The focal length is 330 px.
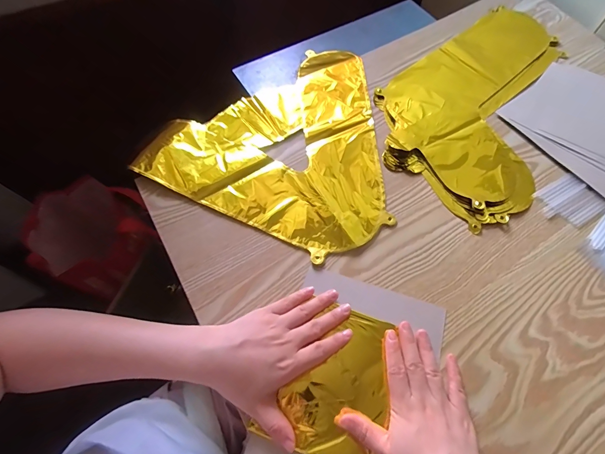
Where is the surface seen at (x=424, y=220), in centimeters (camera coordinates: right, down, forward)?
(16.0, -1.0, 42.3)

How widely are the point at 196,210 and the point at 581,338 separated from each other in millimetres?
476

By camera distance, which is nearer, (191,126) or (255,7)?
(191,126)

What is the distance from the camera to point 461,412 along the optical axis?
322mm

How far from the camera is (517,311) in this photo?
375mm

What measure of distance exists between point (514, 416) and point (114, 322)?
0.407 m

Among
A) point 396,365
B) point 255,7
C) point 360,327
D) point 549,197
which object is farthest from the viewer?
point 255,7

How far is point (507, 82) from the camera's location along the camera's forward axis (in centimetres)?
51.5

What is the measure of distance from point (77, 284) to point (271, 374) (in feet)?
2.553

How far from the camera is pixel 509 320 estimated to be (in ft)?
1.217

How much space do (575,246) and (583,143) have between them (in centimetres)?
17.3

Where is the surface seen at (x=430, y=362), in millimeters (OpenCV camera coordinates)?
(132, 138, 344)

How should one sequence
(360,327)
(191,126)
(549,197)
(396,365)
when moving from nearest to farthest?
(396,365)
(360,327)
(549,197)
(191,126)

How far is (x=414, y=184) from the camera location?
1.463 ft

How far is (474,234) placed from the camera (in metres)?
0.412

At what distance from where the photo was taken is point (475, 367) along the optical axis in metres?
0.354

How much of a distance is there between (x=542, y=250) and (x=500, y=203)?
0.248 ft

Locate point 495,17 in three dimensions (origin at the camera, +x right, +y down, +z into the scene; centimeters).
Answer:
(36.4, -39.4, 58.0)

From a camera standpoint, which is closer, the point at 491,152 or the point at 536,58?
the point at 491,152

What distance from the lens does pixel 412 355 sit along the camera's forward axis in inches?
13.59

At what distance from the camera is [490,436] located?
329mm

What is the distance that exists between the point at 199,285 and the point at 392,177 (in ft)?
0.935

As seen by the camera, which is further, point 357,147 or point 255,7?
point 255,7
